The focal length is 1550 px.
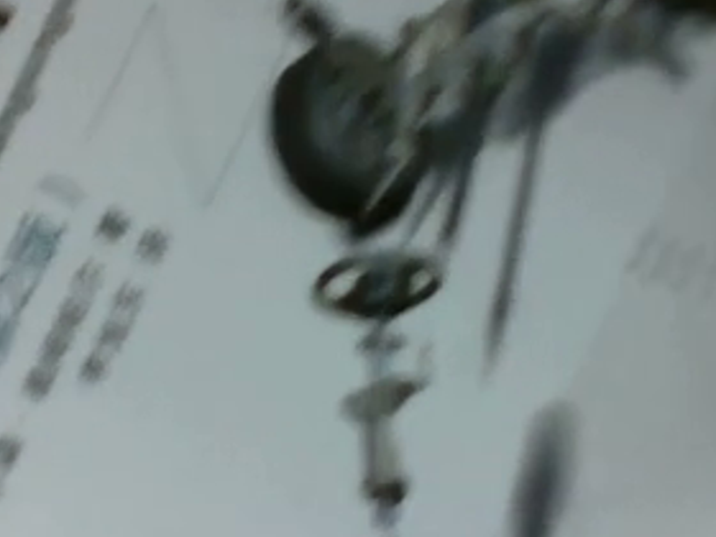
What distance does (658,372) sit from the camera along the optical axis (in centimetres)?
19.1

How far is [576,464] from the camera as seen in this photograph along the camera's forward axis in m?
0.194

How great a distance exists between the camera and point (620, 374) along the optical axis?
193 mm

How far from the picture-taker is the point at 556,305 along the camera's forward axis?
0.199 m

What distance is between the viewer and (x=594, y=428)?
0.194m

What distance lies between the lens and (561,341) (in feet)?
0.649
